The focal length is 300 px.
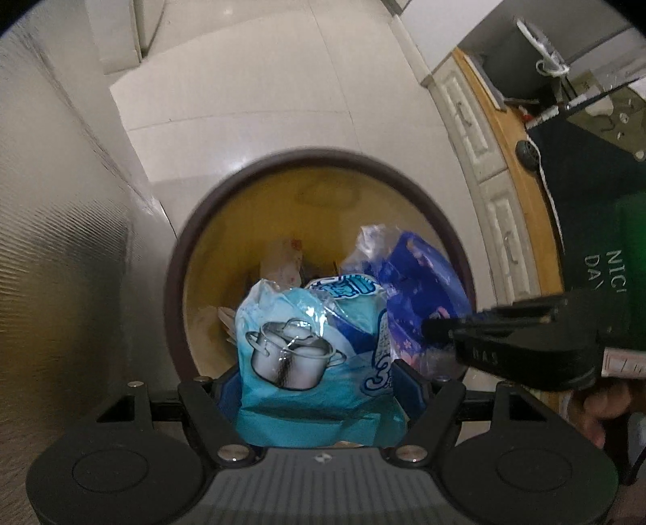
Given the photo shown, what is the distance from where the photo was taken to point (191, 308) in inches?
8.10

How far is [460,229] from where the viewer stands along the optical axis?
90.9 cm

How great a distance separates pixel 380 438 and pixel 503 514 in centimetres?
9.3

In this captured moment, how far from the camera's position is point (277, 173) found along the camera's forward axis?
0.220 m

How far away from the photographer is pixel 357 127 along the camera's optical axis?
837 millimetres

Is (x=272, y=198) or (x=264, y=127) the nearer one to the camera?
(x=272, y=198)

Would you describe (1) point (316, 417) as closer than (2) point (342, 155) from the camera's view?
Yes

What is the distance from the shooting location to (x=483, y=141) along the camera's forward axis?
0.794m

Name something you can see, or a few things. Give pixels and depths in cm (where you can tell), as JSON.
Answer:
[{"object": "teal packet", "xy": [311, 355], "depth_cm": 11.4}, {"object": "dark mat", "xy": [586, 226]}]

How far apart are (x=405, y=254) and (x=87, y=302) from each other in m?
0.275

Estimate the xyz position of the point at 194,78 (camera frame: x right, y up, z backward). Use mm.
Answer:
(-396, 674, -696)

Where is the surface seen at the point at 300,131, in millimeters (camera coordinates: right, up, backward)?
(-62, 472, -778)

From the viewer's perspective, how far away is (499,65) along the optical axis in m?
0.660

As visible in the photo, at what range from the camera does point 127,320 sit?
0.987 ft

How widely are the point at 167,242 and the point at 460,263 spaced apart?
507 millimetres

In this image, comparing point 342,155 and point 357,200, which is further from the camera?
point 357,200

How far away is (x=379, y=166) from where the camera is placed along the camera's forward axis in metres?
0.233

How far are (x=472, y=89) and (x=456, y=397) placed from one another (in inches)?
42.67
